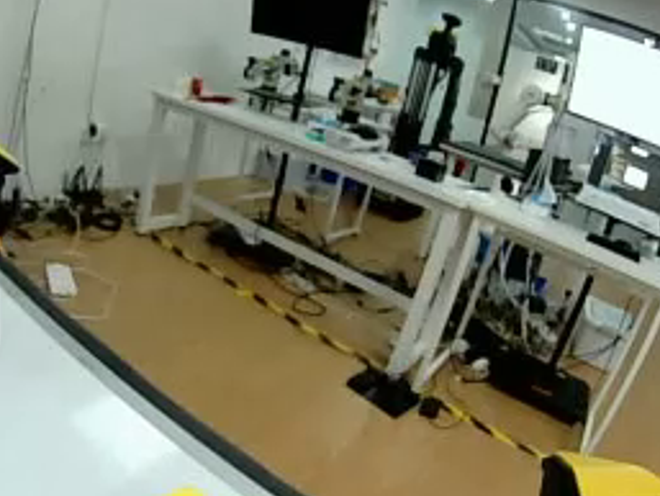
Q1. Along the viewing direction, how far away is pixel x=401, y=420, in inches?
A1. Looks like 71.7 in.

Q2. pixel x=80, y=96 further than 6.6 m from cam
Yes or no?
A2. No.

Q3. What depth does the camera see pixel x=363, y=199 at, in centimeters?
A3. 389.1 cm.

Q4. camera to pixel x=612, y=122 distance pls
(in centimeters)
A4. 185.3 cm from the camera.

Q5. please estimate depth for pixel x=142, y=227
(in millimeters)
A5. It's roughly 2674 mm from the lens.

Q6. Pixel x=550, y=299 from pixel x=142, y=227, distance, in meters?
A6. Best guess: 2.264 m.

